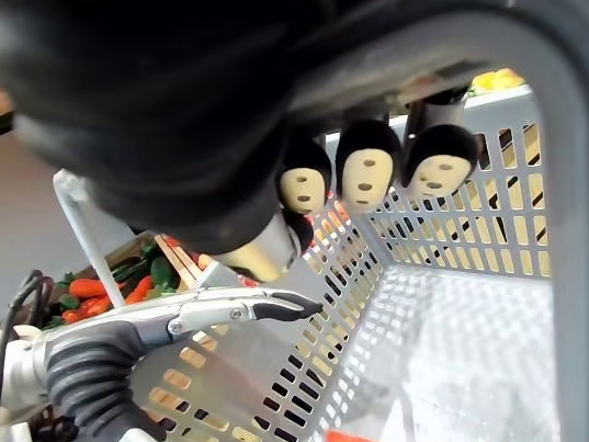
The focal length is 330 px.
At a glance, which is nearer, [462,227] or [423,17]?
[423,17]

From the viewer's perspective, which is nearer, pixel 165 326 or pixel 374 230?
pixel 165 326

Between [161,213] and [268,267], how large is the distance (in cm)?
4.1

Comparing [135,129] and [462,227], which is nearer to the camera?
[135,129]

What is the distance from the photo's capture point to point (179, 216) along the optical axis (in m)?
0.07

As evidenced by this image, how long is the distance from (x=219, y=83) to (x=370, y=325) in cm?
35.0

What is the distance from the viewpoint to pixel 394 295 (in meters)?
0.37

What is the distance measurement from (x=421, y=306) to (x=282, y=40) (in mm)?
340

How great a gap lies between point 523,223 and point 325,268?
0.18 m

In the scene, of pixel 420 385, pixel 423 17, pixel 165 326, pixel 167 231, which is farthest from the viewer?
pixel 420 385

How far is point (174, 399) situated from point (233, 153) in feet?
0.82

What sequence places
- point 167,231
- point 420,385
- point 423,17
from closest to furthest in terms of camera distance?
point 423,17 → point 167,231 → point 420,385

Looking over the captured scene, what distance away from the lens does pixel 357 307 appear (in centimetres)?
37.1

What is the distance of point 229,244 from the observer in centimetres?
8.2

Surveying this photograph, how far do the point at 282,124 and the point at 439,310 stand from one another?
12.53 inches

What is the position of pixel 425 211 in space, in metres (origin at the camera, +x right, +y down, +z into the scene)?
(0.123, -0.009, 0.312)

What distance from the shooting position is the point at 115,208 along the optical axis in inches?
2.63

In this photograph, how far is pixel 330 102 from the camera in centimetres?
6.8

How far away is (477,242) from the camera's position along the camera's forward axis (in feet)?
1.00

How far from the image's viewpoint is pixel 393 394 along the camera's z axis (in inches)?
11.93

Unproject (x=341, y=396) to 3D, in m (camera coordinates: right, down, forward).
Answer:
(0.047, 0.173, 0.327)

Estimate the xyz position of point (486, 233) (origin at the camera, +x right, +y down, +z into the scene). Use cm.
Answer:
(17.1, 1.1, 29.3)

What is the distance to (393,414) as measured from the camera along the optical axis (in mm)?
290
